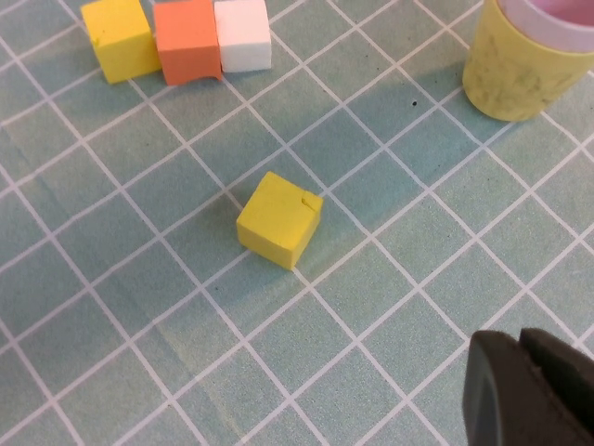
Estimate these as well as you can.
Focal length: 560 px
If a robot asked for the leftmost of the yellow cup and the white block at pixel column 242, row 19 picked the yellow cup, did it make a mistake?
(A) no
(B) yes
B
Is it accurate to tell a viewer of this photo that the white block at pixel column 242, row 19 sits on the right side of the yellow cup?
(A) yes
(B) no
B
